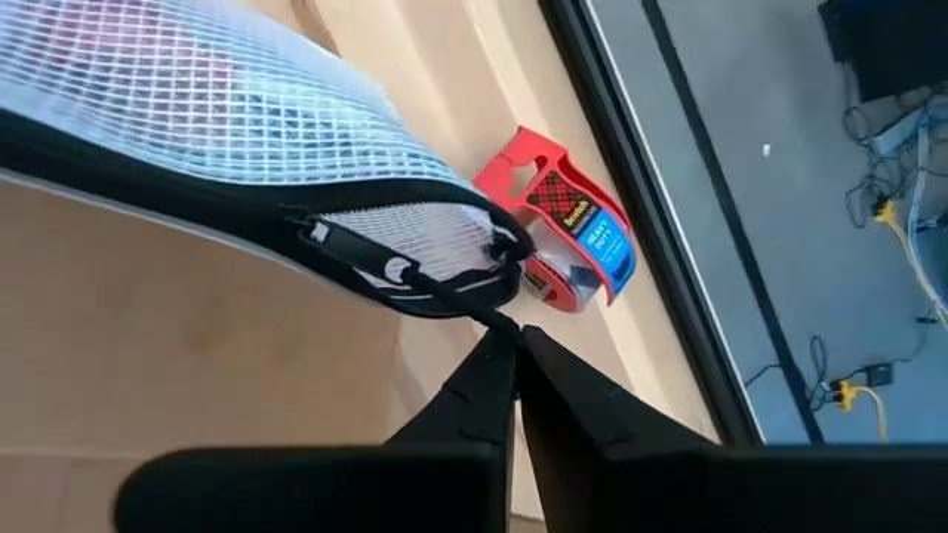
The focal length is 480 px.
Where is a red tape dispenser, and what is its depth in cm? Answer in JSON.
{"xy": [571, 239], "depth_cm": 24.5}
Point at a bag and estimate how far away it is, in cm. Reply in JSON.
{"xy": [224, 104], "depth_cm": 8.6}
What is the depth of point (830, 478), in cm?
3.4
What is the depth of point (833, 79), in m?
1.778
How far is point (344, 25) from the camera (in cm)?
26.1
